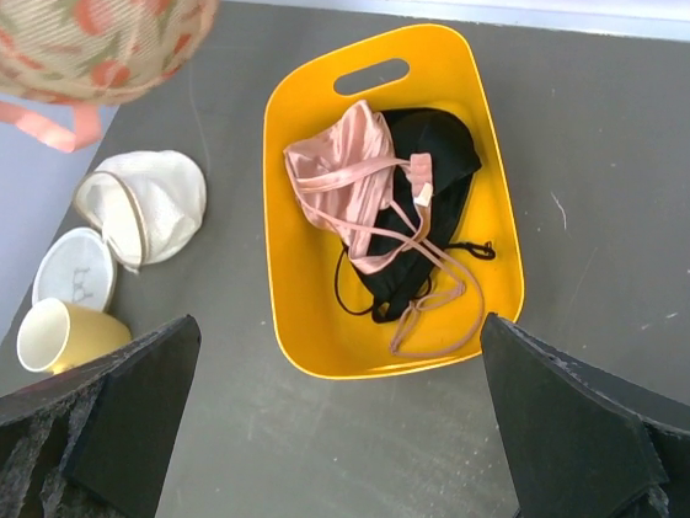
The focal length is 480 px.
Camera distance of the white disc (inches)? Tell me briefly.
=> Approximately 27.0 inches.
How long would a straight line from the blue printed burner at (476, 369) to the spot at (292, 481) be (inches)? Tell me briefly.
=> I'd need a view that shows the blue printed burner, and this one doesn't.
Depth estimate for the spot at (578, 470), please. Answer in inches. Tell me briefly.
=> I'd estimate 3.5 inches.
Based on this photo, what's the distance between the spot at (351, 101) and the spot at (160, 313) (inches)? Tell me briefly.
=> Around 13.8 inches.
